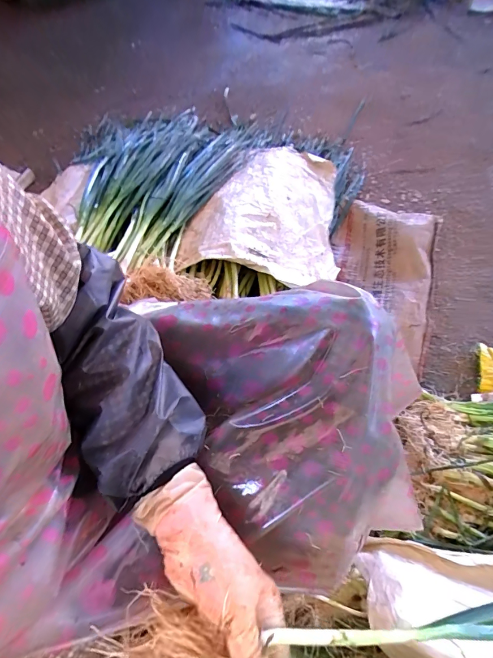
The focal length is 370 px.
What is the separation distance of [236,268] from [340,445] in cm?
47.9

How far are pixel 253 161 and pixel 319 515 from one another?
90.4cm

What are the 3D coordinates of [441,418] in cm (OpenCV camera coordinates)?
(36.0, 16.5, 68.6)

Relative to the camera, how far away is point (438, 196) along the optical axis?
1078mm

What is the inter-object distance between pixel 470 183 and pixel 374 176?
27.7cm

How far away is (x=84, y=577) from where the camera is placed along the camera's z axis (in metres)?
0.309

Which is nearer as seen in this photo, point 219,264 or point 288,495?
point 288,495

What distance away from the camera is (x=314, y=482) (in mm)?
325

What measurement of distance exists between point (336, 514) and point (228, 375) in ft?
0.537

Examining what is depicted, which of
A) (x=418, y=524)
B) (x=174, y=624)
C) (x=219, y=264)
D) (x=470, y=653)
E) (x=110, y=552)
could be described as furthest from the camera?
(x=219, y=264)

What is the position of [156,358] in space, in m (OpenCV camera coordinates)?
(-0.085, 0.028, 0.354)

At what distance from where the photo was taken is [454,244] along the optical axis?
95.4 cm

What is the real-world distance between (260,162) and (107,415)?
861 millimetres

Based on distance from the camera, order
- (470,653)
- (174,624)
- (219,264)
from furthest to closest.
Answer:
(219,264), (470,653), (174,624)

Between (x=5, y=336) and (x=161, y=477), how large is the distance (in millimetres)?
190

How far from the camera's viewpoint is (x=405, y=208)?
1.042 meters

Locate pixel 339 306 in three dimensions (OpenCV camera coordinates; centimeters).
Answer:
(9.1, -2.2, 36.6)

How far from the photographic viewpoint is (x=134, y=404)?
0.319 meters

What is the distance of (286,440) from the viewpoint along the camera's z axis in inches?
13.39

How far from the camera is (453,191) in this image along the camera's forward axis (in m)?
1.097

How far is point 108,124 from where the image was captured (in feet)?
4.965

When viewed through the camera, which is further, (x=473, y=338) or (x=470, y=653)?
(x=473, y=338)

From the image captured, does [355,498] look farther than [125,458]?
Yes
